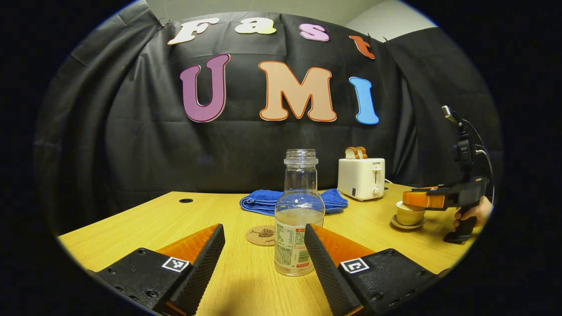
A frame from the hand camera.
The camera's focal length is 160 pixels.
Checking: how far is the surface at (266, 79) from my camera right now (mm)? Around 593 millimeters
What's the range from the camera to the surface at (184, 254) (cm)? Around 7.7 centimeters
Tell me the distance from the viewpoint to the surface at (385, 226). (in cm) Around 28.3 centimeters
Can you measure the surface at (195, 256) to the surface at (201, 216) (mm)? Around 353 millimeters
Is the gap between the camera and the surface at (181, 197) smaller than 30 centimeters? No
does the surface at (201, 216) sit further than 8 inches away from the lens Yes
